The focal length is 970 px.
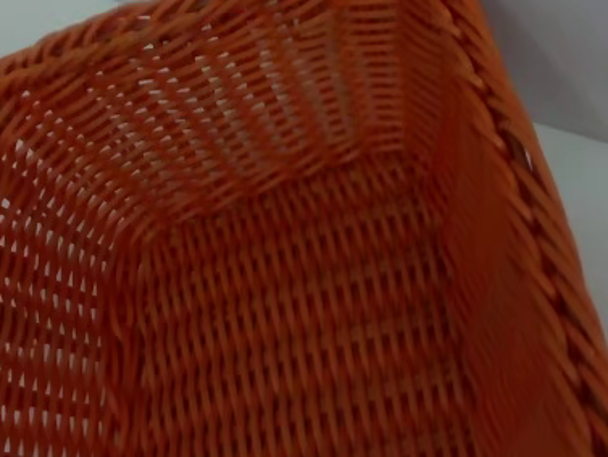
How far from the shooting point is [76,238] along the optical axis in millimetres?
437

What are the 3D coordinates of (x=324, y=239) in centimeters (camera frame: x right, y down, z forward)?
(0.9, 0.5, 42.9)

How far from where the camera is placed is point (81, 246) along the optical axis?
43.9cm

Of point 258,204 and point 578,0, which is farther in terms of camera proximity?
point 258,204

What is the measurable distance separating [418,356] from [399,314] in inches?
0.87

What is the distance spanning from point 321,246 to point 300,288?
2.1cm

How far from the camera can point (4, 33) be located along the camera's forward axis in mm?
596

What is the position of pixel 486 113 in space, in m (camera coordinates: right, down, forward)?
(0.059, -0.037, 0.314)

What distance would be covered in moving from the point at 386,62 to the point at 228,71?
0.065 metres

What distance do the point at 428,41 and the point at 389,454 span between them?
0.513 ft

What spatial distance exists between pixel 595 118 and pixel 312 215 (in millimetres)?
130

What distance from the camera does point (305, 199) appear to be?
1.451ft

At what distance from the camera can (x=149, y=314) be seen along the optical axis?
0.442 metres

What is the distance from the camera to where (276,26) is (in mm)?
381

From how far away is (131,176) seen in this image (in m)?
0.439

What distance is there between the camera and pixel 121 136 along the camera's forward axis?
423 mm

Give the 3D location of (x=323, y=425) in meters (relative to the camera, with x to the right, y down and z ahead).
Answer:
(0.008, 0.077, 0.387)

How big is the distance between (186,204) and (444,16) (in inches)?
6.76

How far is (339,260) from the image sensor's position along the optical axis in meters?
0.422
